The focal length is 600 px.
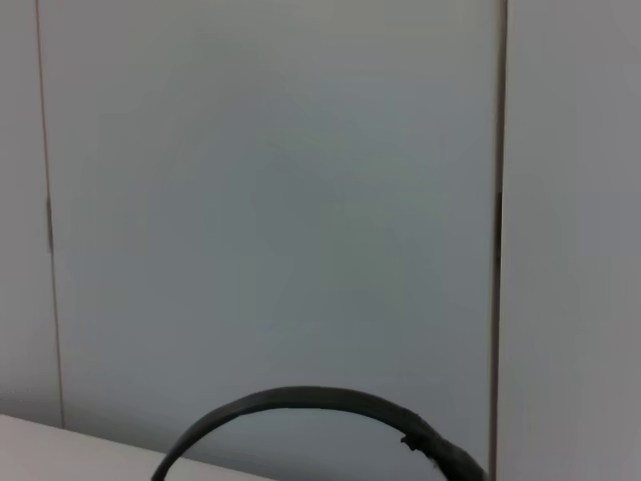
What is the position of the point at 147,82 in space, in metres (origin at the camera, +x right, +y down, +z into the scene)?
(-0.141, -0.126, 0.481)

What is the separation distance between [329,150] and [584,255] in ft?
0.576

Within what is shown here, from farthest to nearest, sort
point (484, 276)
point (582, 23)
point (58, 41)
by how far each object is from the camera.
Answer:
1. point (58, 41)
2. point (484, 276)
3. point (582, 23)

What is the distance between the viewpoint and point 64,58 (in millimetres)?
512

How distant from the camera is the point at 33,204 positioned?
550 mm

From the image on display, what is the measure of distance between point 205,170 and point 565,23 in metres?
0.268

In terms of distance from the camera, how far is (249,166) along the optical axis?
17.72 inches

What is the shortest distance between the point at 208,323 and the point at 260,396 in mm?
72

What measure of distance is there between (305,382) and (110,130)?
0.260 metres

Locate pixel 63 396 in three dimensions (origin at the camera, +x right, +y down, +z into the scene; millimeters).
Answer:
(-244, 143, 568)

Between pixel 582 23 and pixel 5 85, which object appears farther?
pixel 5 85

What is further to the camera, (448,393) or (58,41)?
(58,41)

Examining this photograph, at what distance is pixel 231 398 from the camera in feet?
1.584

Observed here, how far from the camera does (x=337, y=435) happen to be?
44.2 cm

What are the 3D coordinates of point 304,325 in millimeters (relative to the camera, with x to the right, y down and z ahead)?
(-16, 61, 444)

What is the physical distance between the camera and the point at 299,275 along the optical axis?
442 mm

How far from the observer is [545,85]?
13.73 inches

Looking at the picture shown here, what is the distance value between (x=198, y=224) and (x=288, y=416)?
16.3 cm

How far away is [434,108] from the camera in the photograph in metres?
0.380

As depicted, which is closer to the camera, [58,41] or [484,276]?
[484,276]

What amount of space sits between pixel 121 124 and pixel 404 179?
0.811 feet

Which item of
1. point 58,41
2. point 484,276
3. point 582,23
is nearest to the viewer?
point 582,23

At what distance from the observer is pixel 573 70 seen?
341 millimetres
